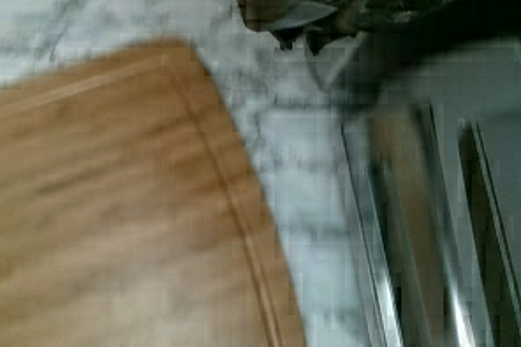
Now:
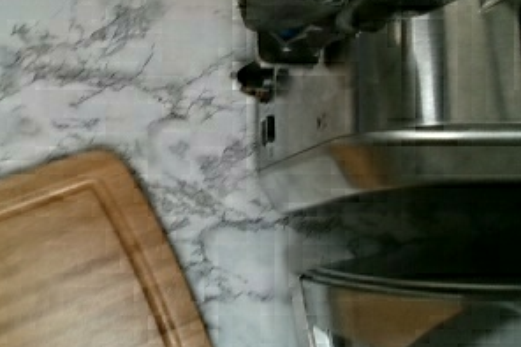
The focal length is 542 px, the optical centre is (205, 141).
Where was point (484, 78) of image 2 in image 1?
out of view
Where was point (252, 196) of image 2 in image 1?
[302, 82]
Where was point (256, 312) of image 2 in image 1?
[304, 179]
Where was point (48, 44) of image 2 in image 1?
out of view
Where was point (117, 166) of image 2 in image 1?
[186, 49]
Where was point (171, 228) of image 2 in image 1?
[231, 106]
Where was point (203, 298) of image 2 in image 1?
[258, 165]
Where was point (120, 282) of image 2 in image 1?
[189, 141]
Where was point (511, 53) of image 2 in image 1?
out of view
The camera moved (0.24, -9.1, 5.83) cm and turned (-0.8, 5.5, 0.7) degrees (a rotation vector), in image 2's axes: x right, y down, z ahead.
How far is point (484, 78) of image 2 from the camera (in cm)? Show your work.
In image 1: out of view, so can't triangulate
Estimated depth ≈ 20.1 cm
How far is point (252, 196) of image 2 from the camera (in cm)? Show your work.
In image 1: (302, 82)
Lens distortion: small
With the camera's turn undone = (302, 82) rotated by (0.8, -5.5, -0.7) degrees = (248, 74)
Disparity in y = 74 − 196 = -122 px
Pixels from centre = 74 − 141 = -67 px
Depth = (focal length × move down − pixels from centre × move ahead) ÷ disparity = (542 × (-9.1) − (-67) × 5.83) ÷ (-122) = (-4932.2 − (-390.61)) ÷ (-122) = -4541.59 ÷ (-122) = 37.2 cm
